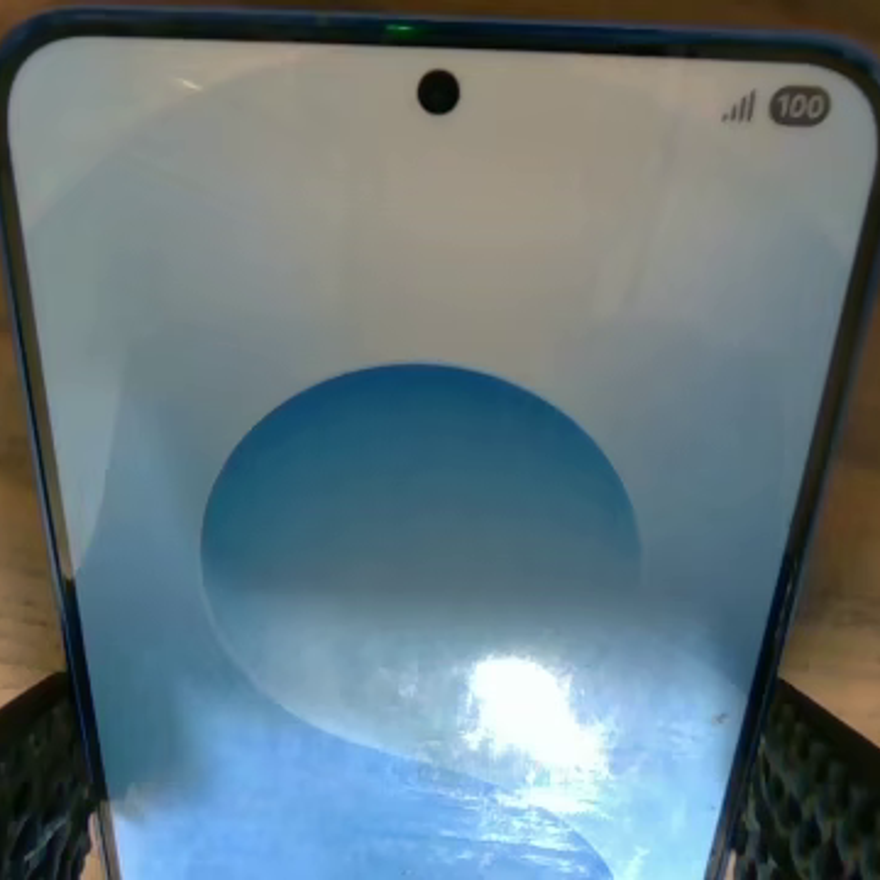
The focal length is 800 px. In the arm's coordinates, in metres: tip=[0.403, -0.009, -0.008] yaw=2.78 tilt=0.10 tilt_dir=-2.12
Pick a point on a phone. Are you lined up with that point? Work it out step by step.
Phone: pixel (443, 265)
Going straight down, the gripper lands at: (415, 722)
Offset right in the picture ≈ 0.003 m
Offset up in the picture ≈ 0.055 m
Picture right, in the arm's axes = (cos(yaw), sin(yaw)) = (cos(2.78), sin(2.78)) = (-0.935, 0.354)
Picture up, in the arm's axes = (-sin(yaw), cos(yaw)) = (-0.354, -0.935)
Move = offset right × picture right + offset up × picture up = 0.003 × (-0.935, 0.354) + 0.055 × (-0.354, -0.935) = (-0.022, -0.050) m
Target = tip + move = (0.403, -0.009) + (-0.022, -0.050) = (0.381, -0.059) m
Length of the move = √((-0.022)² + (-0.050)²) = 0.055 m
Lined up (within 0.02 m)? 0.055 ≥ 0.02, so no
